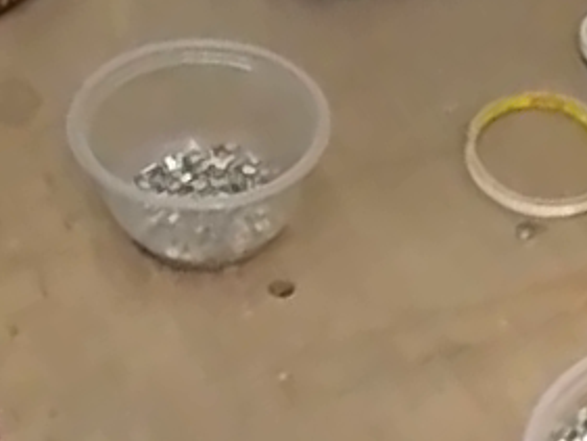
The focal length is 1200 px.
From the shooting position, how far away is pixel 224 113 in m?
0.604

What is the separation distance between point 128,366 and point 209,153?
0.409 ft

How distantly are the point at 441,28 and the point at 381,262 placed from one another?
188mm

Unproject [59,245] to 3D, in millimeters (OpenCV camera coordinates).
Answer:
(-110, 12, 582)

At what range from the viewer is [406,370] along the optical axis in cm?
53.4

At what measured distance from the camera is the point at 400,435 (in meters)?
0.511

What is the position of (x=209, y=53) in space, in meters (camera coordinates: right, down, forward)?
(-0.040, -0.080, 0.586)

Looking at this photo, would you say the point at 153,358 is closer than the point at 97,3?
Yes

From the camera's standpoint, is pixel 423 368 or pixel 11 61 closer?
pixel 423 368

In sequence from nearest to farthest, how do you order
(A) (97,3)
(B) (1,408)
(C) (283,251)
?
(B) (1,408) < (C) (283,251) < (A) (97,3)

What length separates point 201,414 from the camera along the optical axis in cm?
52.5

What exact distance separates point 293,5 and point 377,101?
0.118m

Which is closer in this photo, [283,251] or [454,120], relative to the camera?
[283,251]

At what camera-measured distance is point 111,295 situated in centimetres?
56.7

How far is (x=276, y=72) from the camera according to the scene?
0.595 metres

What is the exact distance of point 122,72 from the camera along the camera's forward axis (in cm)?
57.9

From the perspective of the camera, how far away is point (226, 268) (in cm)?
57.4

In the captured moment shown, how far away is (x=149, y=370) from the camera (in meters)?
0.542

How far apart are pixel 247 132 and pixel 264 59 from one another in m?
0.041

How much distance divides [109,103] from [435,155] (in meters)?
0.166

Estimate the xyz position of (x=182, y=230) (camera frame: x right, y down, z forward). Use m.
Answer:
(-0.051, 0.005, 0.569)

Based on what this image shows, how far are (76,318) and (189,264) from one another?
0.057 meters

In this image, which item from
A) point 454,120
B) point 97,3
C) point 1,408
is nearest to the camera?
point 1,408
